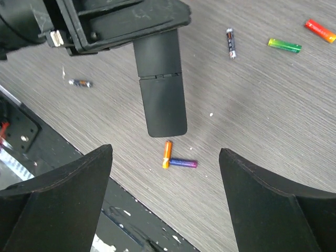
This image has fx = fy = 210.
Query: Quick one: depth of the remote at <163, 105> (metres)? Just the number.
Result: 0.181
